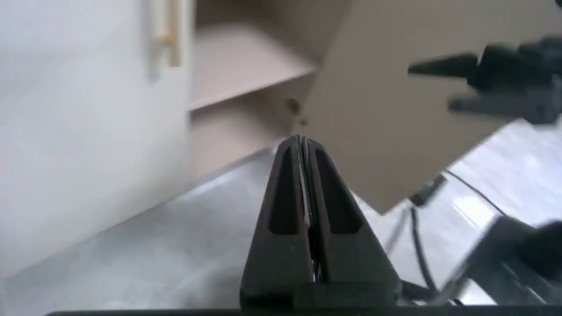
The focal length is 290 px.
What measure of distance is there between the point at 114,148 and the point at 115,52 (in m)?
0.190

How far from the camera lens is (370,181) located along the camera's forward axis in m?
0.846

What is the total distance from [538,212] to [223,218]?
158.8cm

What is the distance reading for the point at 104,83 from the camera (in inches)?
14.53

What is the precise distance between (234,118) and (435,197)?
907 millimetres

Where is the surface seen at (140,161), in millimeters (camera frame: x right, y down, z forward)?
(-276, -3, 554)

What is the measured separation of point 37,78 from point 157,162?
30.4cm

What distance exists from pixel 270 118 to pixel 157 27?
2.104 ft

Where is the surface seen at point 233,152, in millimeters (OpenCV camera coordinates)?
(-148, -31, 873)

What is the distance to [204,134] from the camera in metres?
0.862

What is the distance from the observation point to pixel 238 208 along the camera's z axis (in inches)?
36.50

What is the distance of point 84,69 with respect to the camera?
337 millimetres

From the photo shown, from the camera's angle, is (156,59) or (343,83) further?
(343,83)

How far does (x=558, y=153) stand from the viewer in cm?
186.2

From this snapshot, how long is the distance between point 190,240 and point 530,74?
0.807m

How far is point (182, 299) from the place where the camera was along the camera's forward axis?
0.738 m

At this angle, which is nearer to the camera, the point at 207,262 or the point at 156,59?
the point at 156,59

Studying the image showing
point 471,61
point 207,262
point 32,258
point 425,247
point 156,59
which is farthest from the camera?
point 425,247

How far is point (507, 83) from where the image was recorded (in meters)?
0.286

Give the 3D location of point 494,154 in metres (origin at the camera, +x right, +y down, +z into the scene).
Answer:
(1.175, -0.042, 1.552)

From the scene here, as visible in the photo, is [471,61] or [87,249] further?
[87,249]

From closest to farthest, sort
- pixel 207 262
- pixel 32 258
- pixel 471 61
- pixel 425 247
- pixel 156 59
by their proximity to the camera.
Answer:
pixel 471 61
pixel 156 59
pixel 32 258
pixel 207 262
pixel 425 247

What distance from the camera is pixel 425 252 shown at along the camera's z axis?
3.439ft
